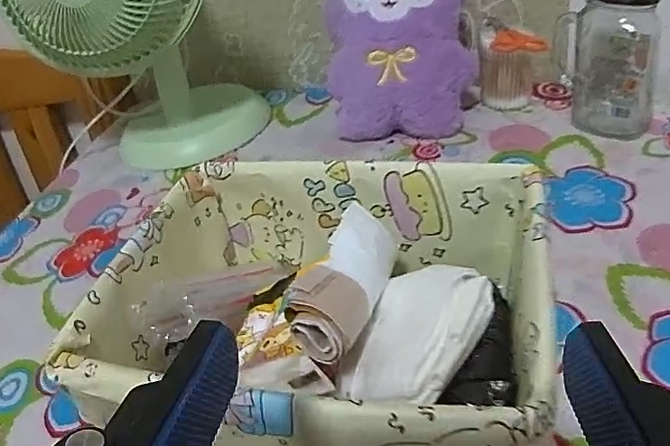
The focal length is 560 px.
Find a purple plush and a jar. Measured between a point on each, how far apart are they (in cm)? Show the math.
Purple plush: at (395, 38), depth ≈ 49.3 cm
Jar: at (616, 63), depth ≈ 45.4 cm
Difference across the image ≈ 19.5 cm
Depth difference = 49.3 - 45.4 = 3.9 cm
Distance = √(difference across the image² + depth difference²) = √(19.5² + 3.9²) = 19.9 cm
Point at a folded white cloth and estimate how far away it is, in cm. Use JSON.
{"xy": [430, 335], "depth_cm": 20.9}
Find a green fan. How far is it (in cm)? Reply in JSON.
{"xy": [106, 11], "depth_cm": 39.6}
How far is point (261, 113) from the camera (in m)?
0.578
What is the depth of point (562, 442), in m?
0.244
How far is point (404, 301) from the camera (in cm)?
22.9
